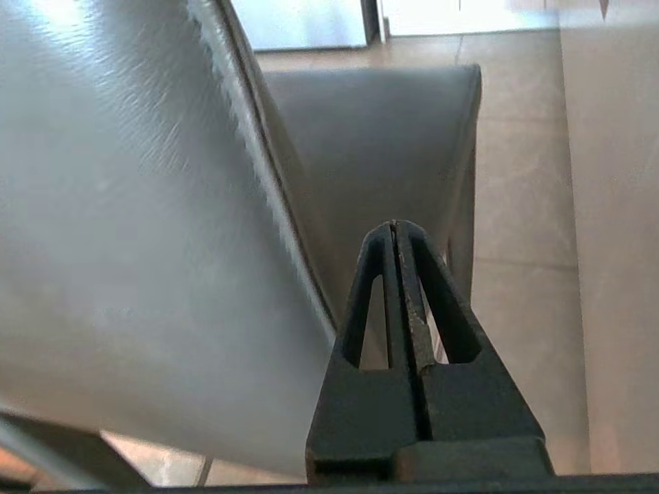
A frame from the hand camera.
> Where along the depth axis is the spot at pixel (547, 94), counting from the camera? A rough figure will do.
1377 millimeters.
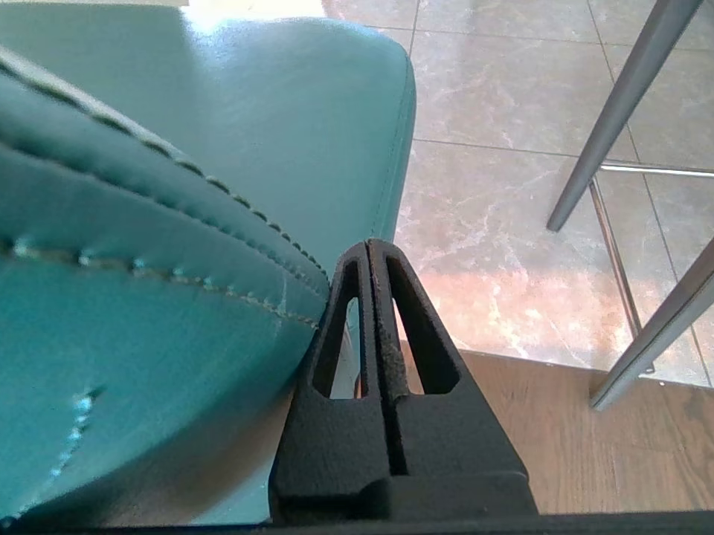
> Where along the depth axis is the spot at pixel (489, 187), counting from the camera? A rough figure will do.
1191 millimeters.
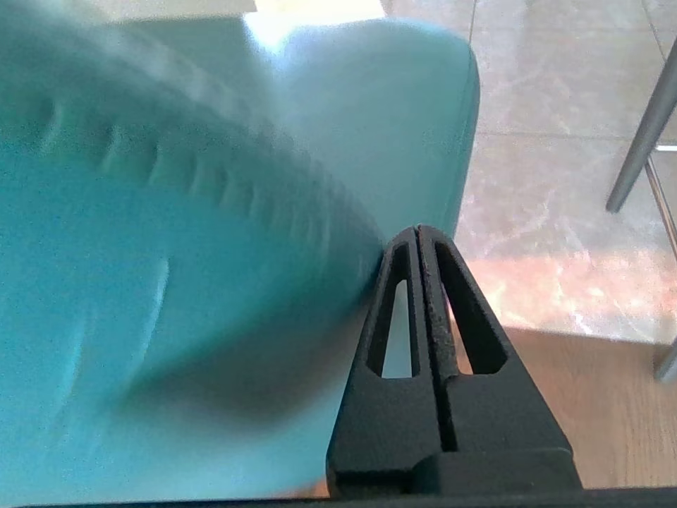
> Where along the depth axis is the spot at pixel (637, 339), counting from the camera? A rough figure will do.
783 millimeters.
